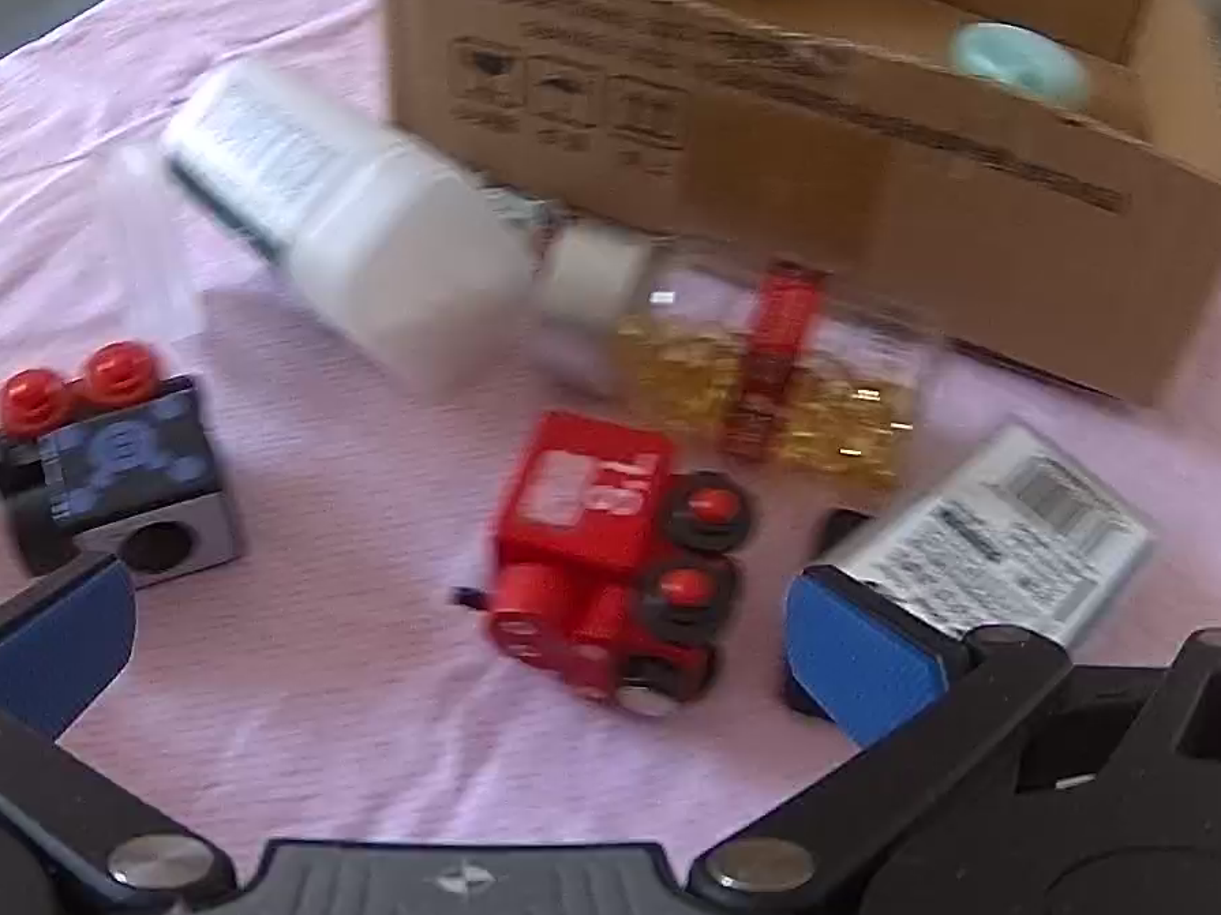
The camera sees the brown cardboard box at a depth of 24 centimetres.
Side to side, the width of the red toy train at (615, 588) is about 5 centimetres.
